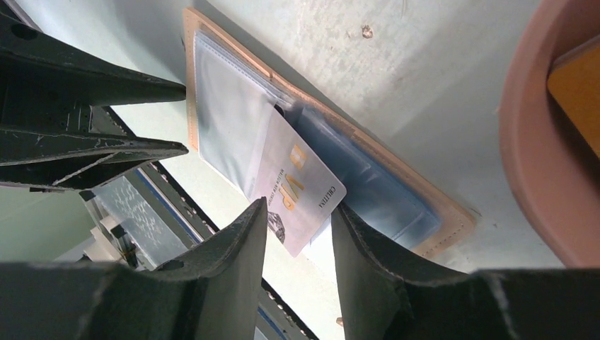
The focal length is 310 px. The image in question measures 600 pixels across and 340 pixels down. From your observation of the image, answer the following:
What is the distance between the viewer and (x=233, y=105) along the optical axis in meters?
0.155

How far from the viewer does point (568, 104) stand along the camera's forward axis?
6.1 centimetres

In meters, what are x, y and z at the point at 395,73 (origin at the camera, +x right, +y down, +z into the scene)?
(0.031, -0.032, 0.102)

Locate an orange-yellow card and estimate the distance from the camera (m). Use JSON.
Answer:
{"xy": [577, 77], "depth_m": 0.059}

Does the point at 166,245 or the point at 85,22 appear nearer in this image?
the point at 85,22

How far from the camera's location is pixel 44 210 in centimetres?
141.2

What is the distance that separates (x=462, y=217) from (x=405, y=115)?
0.044 meters

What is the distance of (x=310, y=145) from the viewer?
5.30 inches

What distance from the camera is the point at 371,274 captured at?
6.8 centimetres

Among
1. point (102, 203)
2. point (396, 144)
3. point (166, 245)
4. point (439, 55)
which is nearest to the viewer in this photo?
point (439, 55)

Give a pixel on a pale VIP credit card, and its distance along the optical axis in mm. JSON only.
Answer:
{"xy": [293, 185], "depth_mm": 151}

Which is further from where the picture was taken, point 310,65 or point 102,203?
point 102,203

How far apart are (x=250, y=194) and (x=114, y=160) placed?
0.288ft

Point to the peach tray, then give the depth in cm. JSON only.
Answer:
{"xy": [523, 141], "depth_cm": 5.0}

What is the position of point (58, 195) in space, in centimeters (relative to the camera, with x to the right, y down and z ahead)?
(-114.6, 12.1, 141.6)

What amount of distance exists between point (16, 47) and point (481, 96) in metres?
0.202

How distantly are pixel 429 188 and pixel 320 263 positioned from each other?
0.111 meters

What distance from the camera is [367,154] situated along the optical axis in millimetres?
122

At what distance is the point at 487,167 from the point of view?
0.099m

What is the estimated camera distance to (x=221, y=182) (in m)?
0.238
